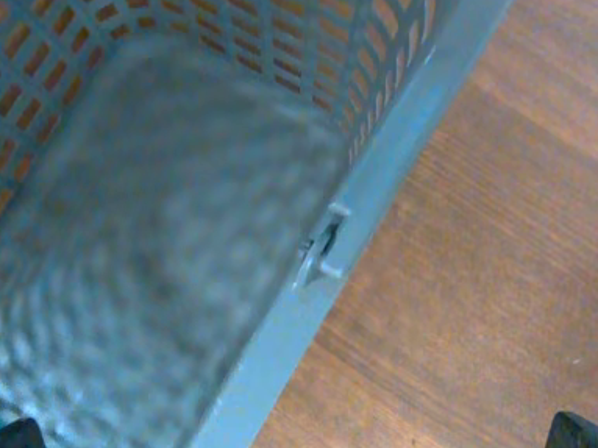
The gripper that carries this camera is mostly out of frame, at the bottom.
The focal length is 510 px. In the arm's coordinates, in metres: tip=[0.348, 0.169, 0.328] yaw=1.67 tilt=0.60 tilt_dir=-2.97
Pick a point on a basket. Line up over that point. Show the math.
Basket: at (202, 114)
Going straight down, the gripper lands at: (317, 362)
Error right in the picture ≈ -0.098 m
Error up in the picture ≈ 0.205 m
Picture right, in the arm's axes = (cos(yaw), sin(yaw)) = (cos(1.67), sin(1.67)) = (-0.099, 0.995)
Picture up, in the arm's axes = (-sin(yaw), cos(yaw)) = (-0.995, -0.099)
Move = error right × picture right + error up × picture up = -0.098 × (-0.099, 0.995) + 0.205 × (-0.995, -0.099) = (-0.194, -0.118) m
New position = tip + move = (0.348, 0.169) + (-0.194, -0.118) = (0.154, 0.051) m
Length of the move = √((-0.194)² + (-0.118)²) = 0.227 m
Lined up to begin with (within 0.02 m)? 0.227 ≥ 0.02, so no
